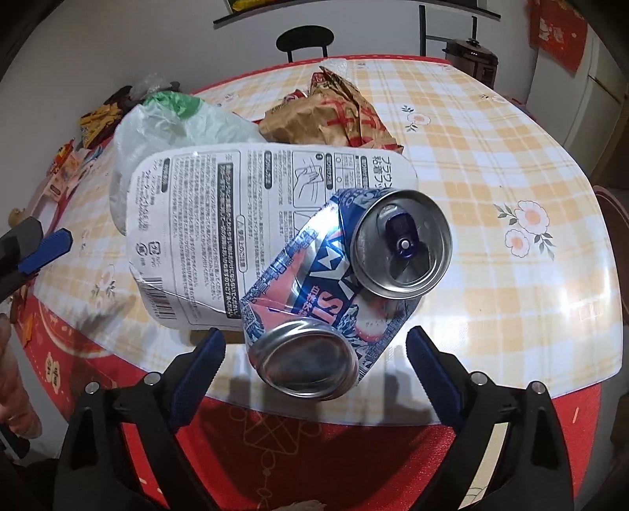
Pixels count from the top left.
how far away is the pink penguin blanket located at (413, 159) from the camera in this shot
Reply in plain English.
The camera can't see the pink penguin blanket from here.
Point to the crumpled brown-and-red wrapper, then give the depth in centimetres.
(334, 114), 15.8 cm
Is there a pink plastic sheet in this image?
No.
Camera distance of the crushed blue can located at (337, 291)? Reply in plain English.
The crushed blue can located at (337, 291) is at a depth of 12.1 cm.
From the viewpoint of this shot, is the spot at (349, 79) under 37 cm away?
Yes.
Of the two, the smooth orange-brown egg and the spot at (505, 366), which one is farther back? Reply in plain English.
No smooth orange-brown egg in view, so I can't say.
